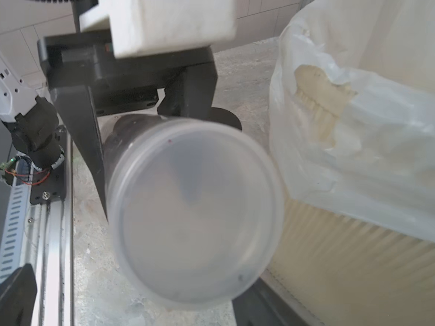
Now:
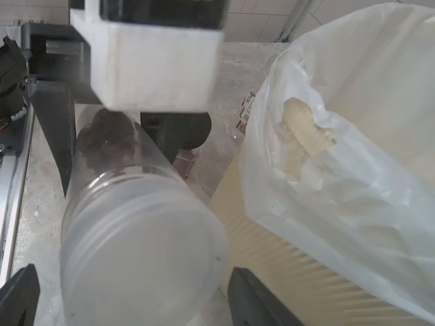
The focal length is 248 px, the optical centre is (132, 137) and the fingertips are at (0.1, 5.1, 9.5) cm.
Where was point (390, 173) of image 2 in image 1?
[426, 107]
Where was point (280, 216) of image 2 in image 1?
[330, 190]
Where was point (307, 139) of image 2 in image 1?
[330, 102]
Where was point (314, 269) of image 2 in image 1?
[390, 242]
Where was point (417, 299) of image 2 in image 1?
out of view
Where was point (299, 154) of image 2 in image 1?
[327, 119]
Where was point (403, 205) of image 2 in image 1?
out of view
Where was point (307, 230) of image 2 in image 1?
[363, 198]
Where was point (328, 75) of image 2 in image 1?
[345, 39]
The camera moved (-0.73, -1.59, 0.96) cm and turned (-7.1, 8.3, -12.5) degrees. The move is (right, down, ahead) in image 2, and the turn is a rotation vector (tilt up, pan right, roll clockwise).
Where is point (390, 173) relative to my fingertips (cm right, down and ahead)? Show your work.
Same point in image 1: (426, 107)
Lens distortion: small, but non-square pixels can throw off triangulation
Estimated depth: about 11.7 cm
Right of the camera = (x - centre x) * depth / focal length = (390 - 132) * 11.7 / 248 = 12.2 cm
Down from the camera = (y - centre y) * depth / focal length = (173 - 137) * 11.7 / 248 = 1.7 cm
From the fingertips = (right, down, depth) - fingertips = (12.2, 1.7, 11.7) - (0.1, 5.1, 9.5) = (12.1, -3.4, 2.2) cm
Between the fingers? no
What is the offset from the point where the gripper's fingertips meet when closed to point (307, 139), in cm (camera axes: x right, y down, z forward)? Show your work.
Same point in image 1: (330, 102)
Lens distortion: small, but non-square pixels can throw off triangulation
Estimated depth: about 14.0 cm
Right of the camera = (x - centre x) * depth / focal length = (307 - 132) * 14.0 / 248 = 9.9 cm
Down from the camera = (y - centre y) * depth / focal length = (139 - 137) * 14.0 / 248 = 0.1 cm
From the fingertips = (right, down, depth) - fingertips = (9.9, 0.1, 14.0) - (0.1, 5.1, 9.5) = (9.8, -5.0, 4.5) cm
Between the fingers? no
